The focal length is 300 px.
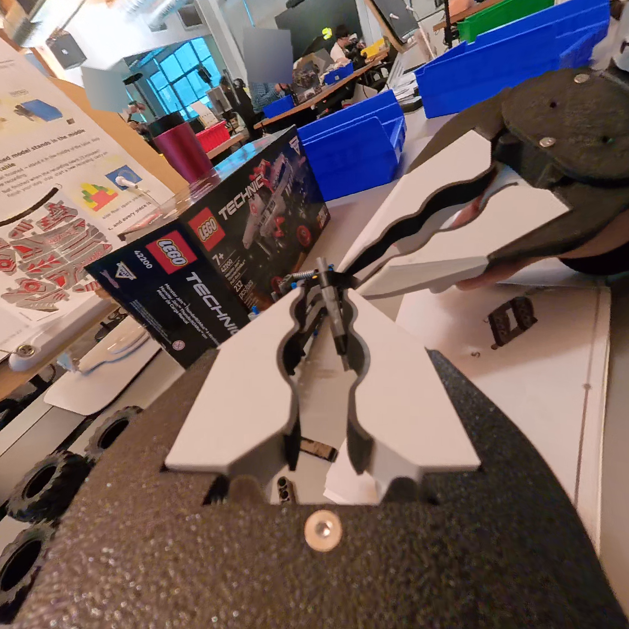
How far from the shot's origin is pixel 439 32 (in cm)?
329.4

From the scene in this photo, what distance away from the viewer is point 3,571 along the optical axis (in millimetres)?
209

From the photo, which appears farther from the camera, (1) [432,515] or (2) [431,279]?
(2) [431,279]

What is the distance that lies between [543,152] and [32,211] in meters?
0.421

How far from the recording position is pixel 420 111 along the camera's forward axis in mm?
836

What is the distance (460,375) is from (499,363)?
133 mm

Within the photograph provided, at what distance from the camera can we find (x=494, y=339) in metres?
0.202

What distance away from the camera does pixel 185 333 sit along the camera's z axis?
31.2 centimetres

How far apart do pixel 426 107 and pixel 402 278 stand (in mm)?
785

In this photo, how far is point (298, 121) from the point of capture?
3.225 m

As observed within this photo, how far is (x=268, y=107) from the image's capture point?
9.838 feet

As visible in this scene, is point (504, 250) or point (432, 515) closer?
point (432, 515)

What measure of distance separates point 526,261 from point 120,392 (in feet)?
1.345

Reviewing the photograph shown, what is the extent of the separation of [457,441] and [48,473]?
362 mm

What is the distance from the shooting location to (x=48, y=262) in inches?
12.02

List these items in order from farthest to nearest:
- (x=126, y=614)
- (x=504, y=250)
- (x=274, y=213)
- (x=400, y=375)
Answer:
1. (x=274, y=213)
2. (x=504, y=250)
3. (x=400, y=375)
4. (x=126, y=614)

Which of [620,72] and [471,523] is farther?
[620,72]

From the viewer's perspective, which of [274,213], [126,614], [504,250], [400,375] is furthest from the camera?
[274,213]

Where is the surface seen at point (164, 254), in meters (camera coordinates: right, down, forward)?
(-0.129, -0.052, 0.271)

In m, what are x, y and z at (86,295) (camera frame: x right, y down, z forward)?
(-0.223, -0.018, 0.308)

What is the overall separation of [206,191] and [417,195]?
0.709 ft

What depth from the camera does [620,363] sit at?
16.6cm

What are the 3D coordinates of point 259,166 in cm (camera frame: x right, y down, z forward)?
(-6.1, -16.9, 35.3)
